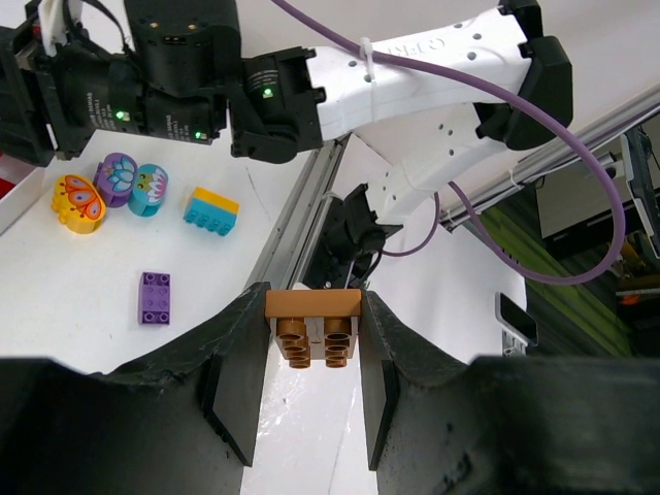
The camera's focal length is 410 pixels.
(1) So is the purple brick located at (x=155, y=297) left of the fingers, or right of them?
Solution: Looks like left.
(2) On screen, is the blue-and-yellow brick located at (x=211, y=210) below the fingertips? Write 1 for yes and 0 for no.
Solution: 0.
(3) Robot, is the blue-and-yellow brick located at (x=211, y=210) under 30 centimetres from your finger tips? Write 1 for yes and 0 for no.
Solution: 0
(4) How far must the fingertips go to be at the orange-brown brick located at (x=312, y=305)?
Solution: Close to 0.6 inches.
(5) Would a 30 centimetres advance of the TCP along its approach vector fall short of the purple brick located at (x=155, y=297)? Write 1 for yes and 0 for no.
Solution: 0
